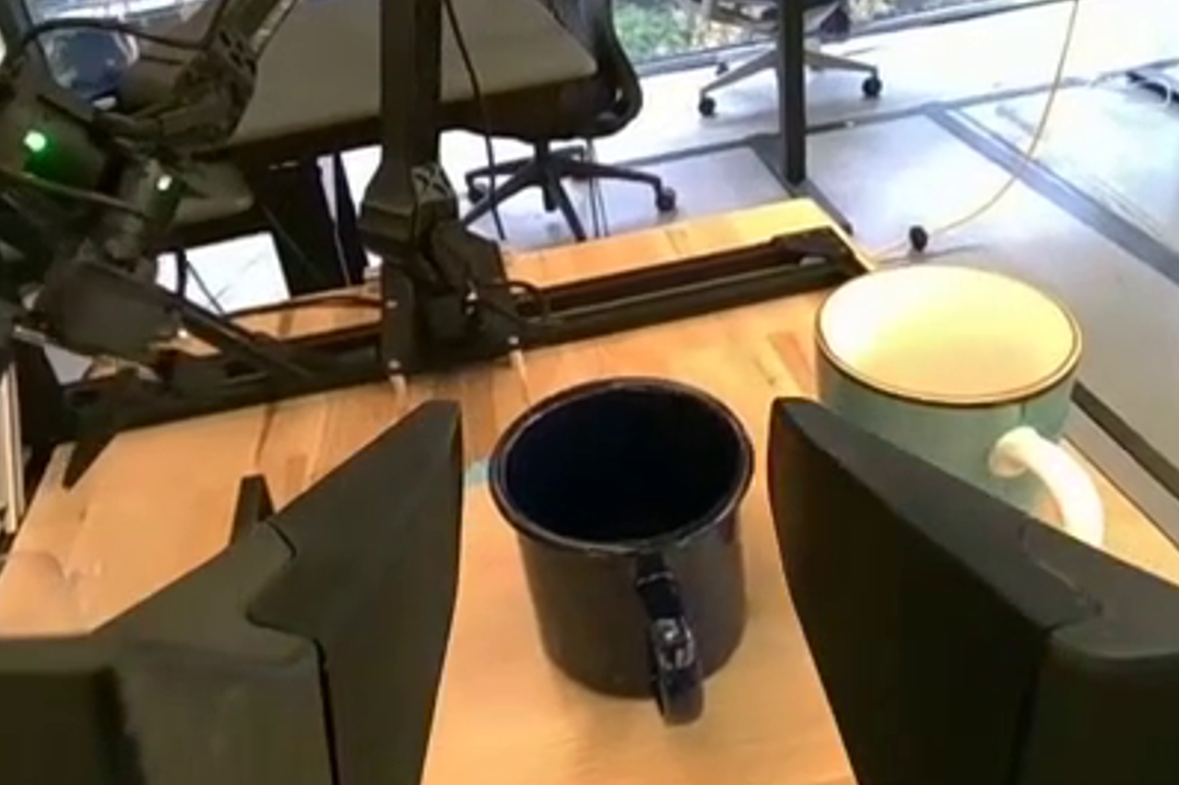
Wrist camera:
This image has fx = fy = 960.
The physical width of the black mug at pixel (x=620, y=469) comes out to 3.1 inches.
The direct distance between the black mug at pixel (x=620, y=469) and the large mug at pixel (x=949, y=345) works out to 5.7 inches.
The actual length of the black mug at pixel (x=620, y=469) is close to 4.9 inches.
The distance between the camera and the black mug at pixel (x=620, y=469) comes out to 16.6 inches.
